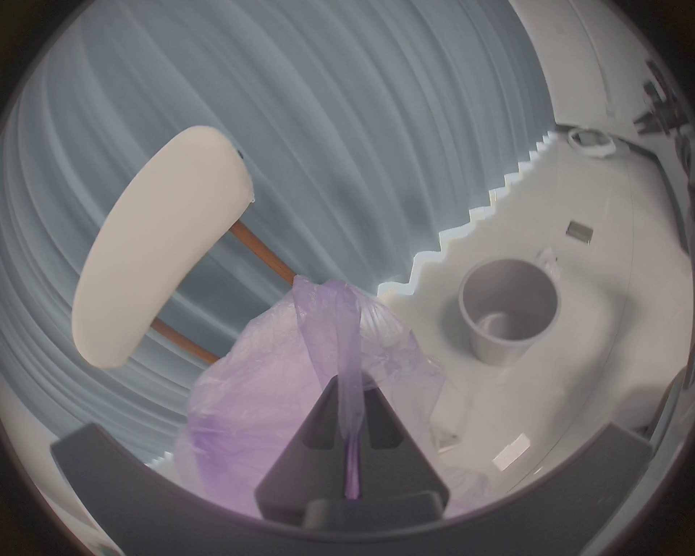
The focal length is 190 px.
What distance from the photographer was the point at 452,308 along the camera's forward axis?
0.598 meters

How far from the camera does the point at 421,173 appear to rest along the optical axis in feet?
1.772

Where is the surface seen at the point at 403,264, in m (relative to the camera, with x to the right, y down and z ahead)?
(0.206, -0.052, 0.674)

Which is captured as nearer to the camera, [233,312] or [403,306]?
[233,312]

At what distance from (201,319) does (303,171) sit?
0.499 meters

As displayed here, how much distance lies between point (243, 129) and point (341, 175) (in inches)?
10.87

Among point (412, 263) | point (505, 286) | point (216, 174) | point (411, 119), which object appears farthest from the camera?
point (412, 263)

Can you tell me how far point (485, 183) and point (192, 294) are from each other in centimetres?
116.4

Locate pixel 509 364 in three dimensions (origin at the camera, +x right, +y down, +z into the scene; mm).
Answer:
(422, 225, 369)

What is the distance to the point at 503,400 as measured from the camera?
339mm

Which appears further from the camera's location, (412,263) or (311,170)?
(412,263)

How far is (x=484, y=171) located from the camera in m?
0.635

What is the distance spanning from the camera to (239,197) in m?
0.212

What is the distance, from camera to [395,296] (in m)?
0.769

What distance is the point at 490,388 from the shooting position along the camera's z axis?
37.8 centimetres

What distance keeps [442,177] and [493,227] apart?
0.348 meters

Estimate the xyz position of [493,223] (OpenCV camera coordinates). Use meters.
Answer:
(0.679, -0.257, 0.721)

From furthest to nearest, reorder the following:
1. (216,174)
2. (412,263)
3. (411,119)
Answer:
1. (412,263)
2. (411,119)
3. (216,174)

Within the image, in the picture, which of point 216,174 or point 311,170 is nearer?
point 216,174

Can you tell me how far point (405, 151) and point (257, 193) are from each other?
45.2 cm

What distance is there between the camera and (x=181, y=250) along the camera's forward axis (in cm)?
22.5

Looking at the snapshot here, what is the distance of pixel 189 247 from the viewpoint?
0.229 metres

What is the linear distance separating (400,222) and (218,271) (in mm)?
634
